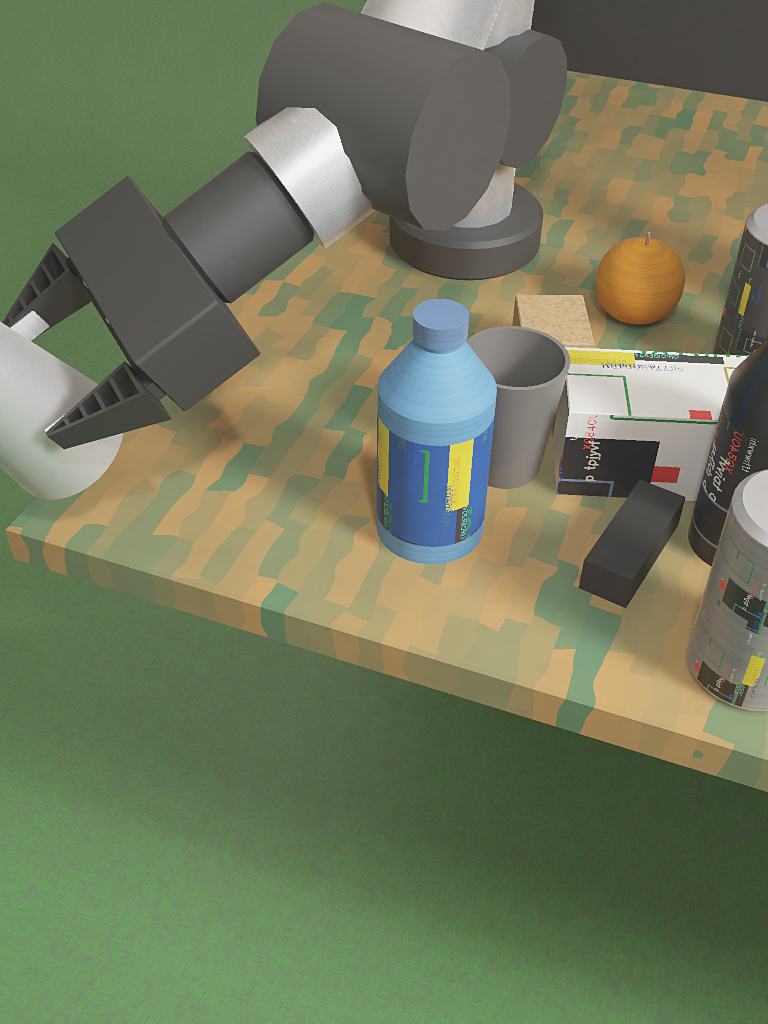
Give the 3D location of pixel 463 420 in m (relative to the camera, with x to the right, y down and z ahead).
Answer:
(0.043, -0.049, 0.610)

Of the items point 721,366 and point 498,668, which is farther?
point 721,366

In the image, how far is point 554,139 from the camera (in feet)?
3.64

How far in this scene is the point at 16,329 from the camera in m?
0.66

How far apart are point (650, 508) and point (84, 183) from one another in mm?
2330

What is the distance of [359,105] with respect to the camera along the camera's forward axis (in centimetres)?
58.4

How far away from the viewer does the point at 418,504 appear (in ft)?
2.13

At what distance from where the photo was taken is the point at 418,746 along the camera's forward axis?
153.0 cm

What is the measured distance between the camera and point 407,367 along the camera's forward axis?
2.003 feet

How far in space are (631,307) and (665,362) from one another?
5.24 inches

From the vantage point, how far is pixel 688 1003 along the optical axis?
1.28m

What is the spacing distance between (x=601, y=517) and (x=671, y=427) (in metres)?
0.07

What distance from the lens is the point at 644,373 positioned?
71.2 cm

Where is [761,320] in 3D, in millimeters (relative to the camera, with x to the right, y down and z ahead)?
(256, -130, 765)

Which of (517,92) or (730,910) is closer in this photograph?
(517,92)

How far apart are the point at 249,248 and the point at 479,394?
148mm

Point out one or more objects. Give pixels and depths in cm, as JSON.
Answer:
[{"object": "cup", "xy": [521, 406], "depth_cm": 67.6}]

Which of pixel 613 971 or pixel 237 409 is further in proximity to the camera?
pixel 613 971
